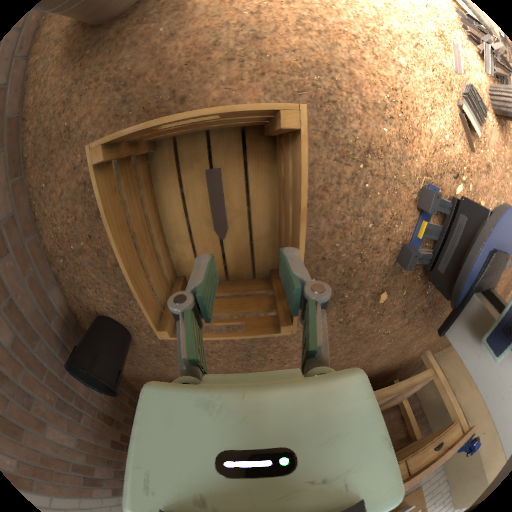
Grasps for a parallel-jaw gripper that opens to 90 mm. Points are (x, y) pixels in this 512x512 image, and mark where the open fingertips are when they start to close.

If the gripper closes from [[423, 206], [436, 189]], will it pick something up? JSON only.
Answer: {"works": false, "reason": "finger_hits_object"}

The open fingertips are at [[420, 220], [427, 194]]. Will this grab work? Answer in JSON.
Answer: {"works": false, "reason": "finger_hits_object"}

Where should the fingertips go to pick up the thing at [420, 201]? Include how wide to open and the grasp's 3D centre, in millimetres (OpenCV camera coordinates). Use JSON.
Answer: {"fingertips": [[424, 212], [431, 186]], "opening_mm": 84, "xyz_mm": [511, -166, 426]}

